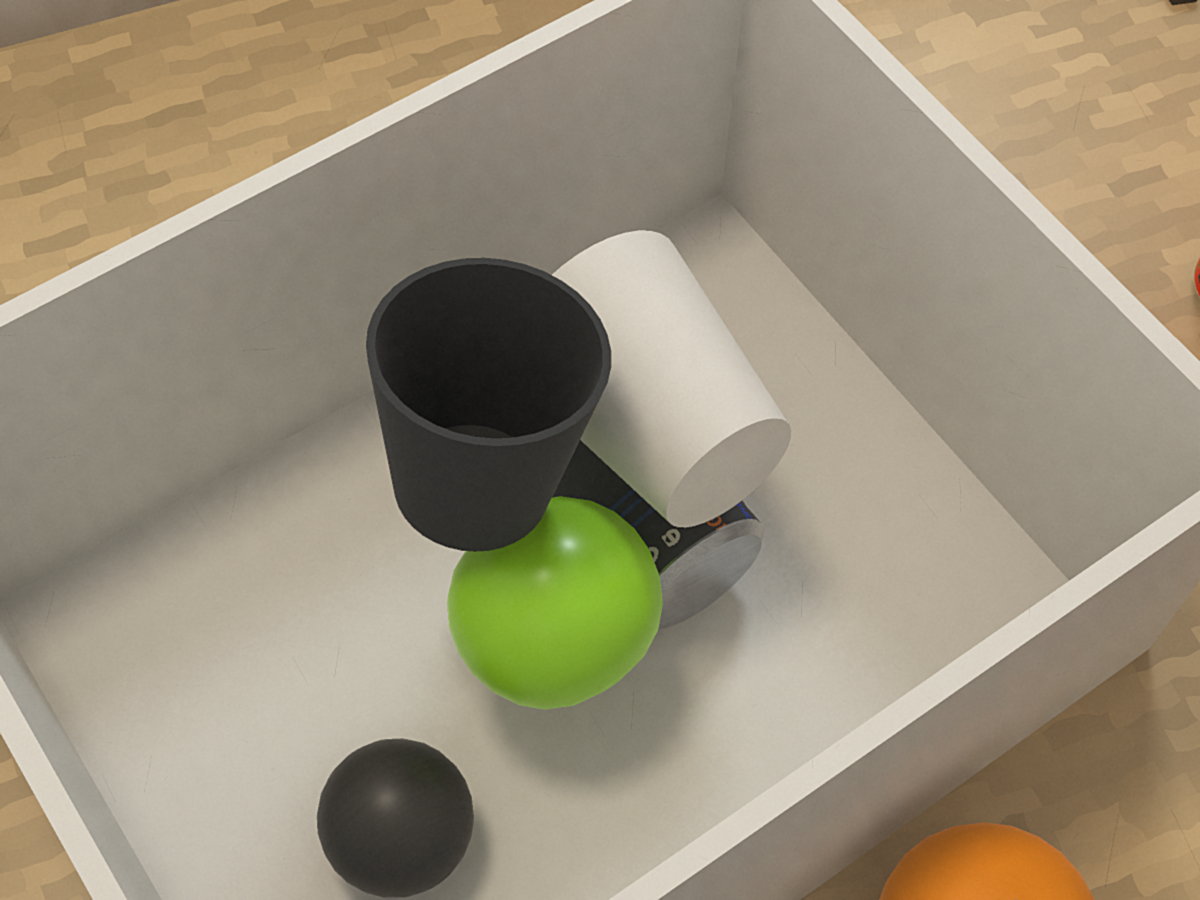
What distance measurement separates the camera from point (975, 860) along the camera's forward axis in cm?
62.1

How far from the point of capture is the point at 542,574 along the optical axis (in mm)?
627

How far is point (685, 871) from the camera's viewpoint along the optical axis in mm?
518

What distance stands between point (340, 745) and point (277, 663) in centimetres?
4.6

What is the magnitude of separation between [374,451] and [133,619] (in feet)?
0.413

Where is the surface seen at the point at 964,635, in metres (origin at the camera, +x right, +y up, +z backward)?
(0.154, -0.078, -0.736)

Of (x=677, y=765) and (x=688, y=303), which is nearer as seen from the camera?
(x=688, y=303)

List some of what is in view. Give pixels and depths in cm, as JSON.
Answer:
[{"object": "ball", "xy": [395, 818], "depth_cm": 63.7}]

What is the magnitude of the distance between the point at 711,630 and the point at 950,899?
16.6 centimetres

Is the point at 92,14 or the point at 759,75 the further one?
the point at 92,14

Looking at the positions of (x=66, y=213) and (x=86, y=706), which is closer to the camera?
(x=86, y=706)

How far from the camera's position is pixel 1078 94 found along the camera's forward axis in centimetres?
88.3

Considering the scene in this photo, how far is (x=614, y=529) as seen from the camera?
646 millimetres

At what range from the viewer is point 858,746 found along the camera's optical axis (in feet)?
1.763

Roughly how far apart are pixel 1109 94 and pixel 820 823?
0.466 m

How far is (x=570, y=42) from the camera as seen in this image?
2.234 ft

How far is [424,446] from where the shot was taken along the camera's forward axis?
57.0 cm

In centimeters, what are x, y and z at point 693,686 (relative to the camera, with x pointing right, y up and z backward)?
(3.9, -9.8, -72.4)
